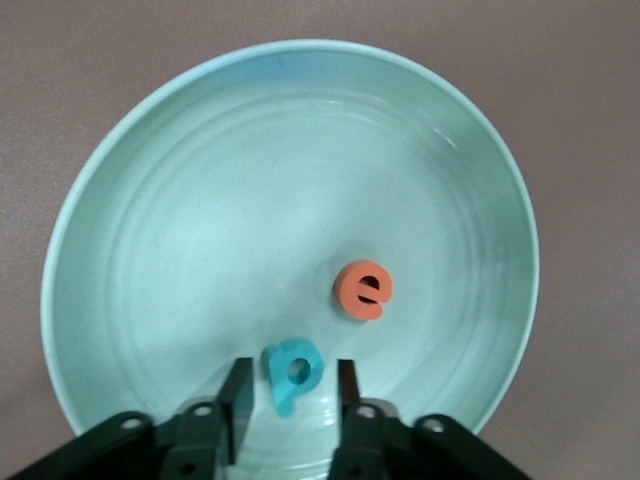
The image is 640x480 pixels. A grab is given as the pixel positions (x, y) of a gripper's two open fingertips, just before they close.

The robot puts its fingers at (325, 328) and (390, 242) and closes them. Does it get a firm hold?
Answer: Yes

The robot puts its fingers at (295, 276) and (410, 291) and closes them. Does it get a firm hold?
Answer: No

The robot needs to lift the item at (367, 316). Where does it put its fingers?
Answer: [[330, 330], [391, 244]]

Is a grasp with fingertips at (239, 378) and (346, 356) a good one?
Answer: Yes

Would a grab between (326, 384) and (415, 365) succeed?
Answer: No

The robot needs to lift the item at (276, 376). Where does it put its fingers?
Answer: [[243, 386], [344, 364]]

